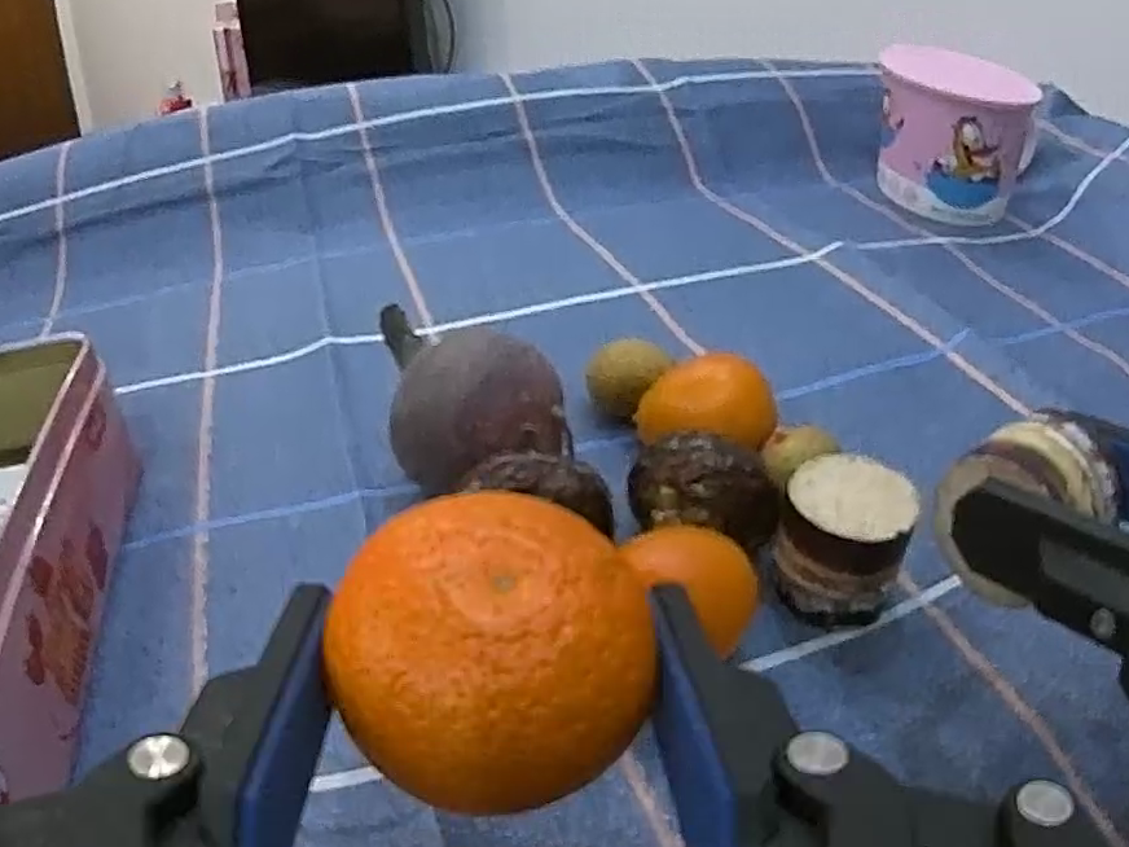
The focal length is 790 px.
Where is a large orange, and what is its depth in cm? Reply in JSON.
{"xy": [484, 632], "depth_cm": 9.3}
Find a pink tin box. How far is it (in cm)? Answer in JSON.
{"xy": [39, 580], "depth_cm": 16.2}
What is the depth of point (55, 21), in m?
3.480
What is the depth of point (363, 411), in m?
0.265
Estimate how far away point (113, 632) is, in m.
0.188
